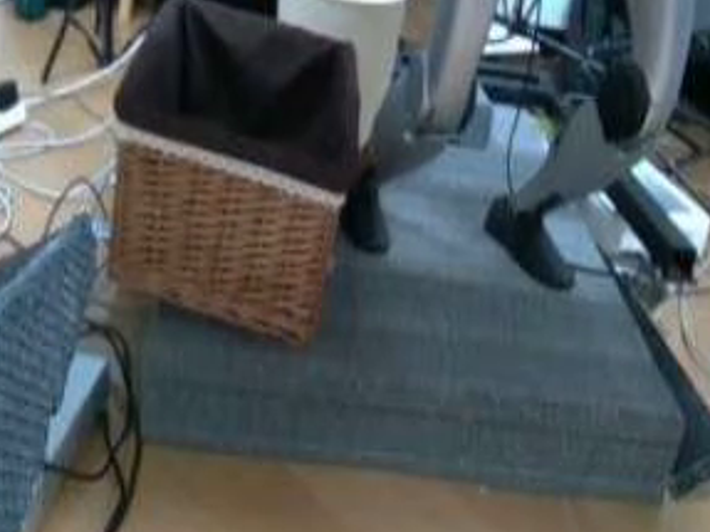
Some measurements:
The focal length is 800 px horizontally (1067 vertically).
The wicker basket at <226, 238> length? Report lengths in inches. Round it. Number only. 11
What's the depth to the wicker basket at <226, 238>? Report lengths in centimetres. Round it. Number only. 107
